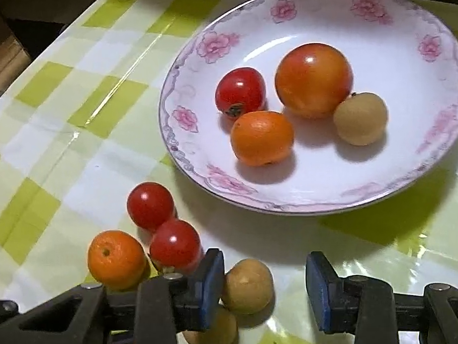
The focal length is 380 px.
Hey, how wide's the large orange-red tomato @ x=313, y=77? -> About 4.0 cm.
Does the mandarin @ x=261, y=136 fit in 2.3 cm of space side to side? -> No.
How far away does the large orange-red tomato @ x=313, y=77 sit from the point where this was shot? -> About 19.3 cm.
